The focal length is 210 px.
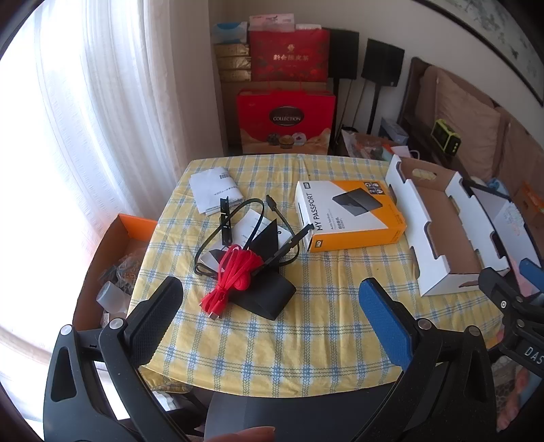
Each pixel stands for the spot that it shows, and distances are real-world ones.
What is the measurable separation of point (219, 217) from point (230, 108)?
22.98 inches

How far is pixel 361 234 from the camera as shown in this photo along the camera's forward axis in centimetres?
24.9

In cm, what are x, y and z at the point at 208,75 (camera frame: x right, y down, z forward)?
(-16.6, -38.6, 45.0)

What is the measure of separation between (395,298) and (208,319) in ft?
0.748

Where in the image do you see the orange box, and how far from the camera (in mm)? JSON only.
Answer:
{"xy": [350, 214], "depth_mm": 261}

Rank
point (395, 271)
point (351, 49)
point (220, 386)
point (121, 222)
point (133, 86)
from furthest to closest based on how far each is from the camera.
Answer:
point (351, 49)
point (121, 222)
point (133, 86)
point (395, 271)
point (220, 386)

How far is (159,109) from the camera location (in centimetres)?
33.6

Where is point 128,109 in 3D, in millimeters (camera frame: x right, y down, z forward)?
(-289, -222, 312)

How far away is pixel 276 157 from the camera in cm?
42.1

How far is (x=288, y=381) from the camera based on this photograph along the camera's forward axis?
0.163 meters

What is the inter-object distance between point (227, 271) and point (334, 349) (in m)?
0.142

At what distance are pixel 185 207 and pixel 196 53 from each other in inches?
15.00

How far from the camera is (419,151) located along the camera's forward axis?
721 millimetres

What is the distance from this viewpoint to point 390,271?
9.73 inches

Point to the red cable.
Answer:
[235,275]

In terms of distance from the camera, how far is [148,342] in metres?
0.062

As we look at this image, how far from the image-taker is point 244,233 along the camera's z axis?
290 millimetres

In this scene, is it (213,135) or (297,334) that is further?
(213,135)

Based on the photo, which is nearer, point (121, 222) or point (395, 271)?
point (395, 271)

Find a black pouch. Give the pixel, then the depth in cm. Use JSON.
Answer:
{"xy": [269, 292], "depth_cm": 21.0}
